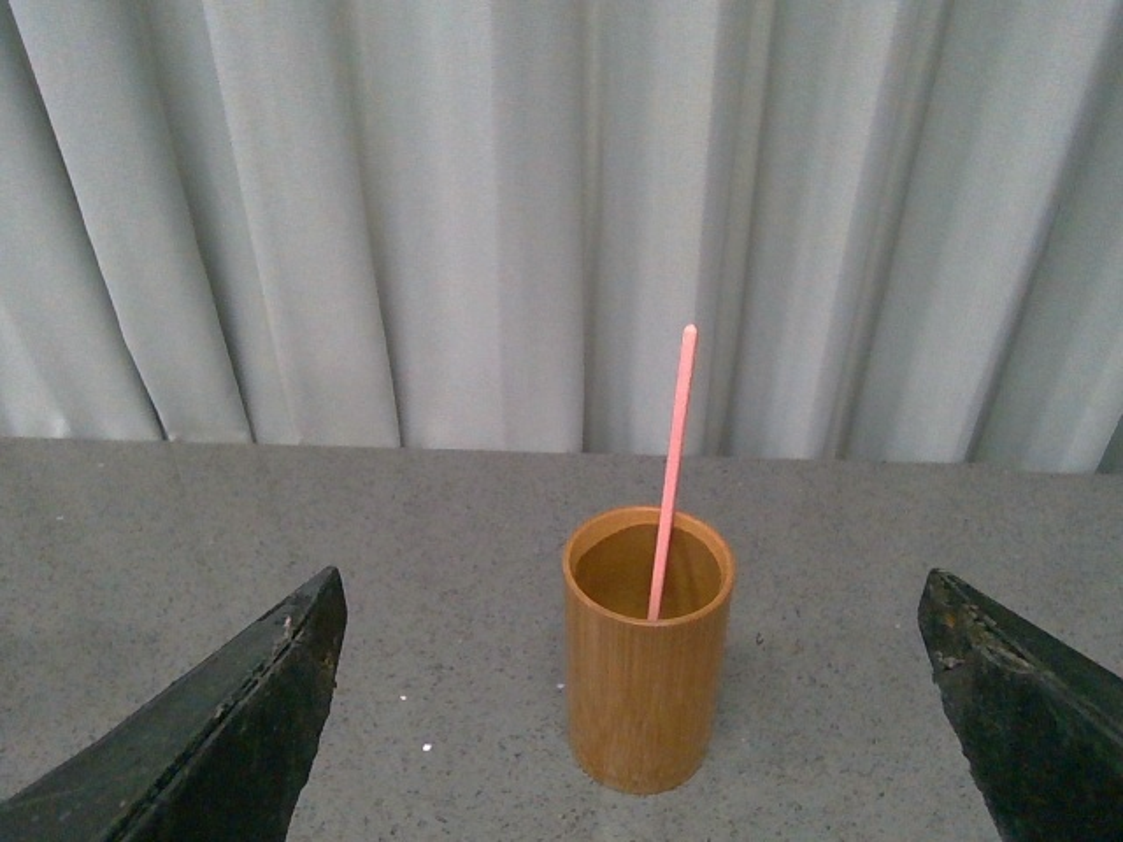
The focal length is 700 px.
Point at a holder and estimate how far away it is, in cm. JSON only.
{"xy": [644, 686], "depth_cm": 31.7}
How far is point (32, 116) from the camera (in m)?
0.508
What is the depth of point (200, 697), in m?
0.072
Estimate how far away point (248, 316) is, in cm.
60.8
